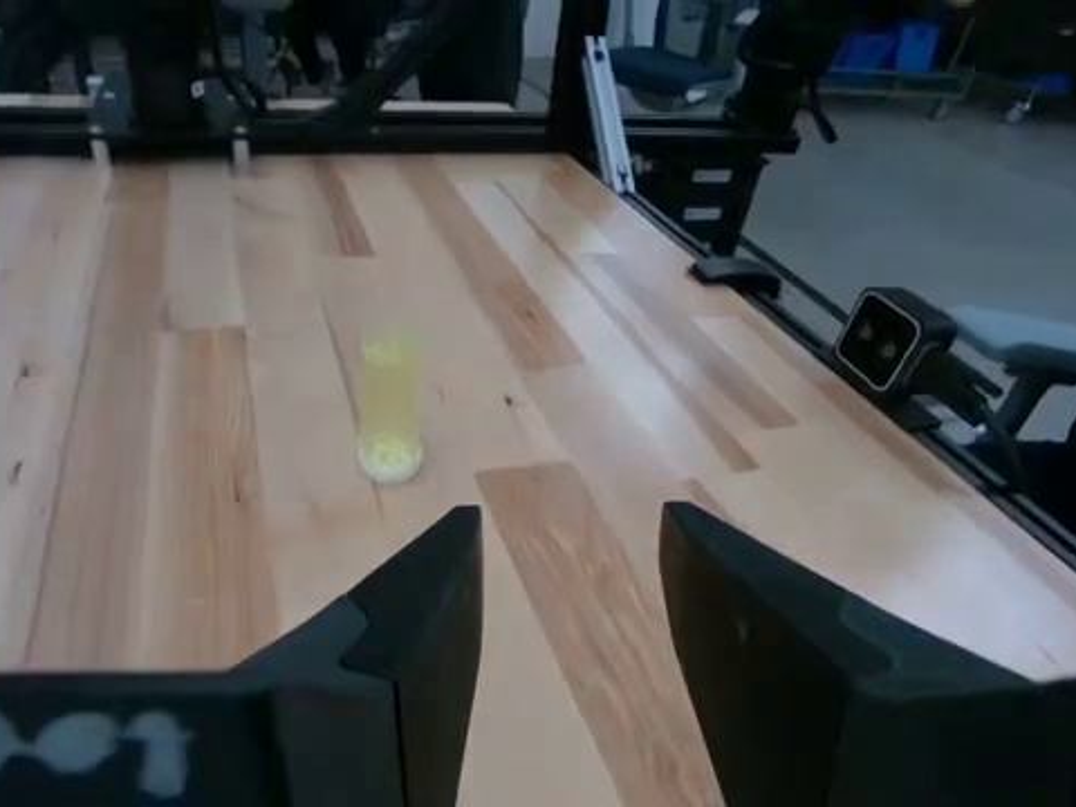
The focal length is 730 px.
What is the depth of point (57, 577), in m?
0.25
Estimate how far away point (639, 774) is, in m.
0.21
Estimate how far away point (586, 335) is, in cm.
42.8
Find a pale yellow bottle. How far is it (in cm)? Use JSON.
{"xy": [391, 447], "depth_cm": 30.0}
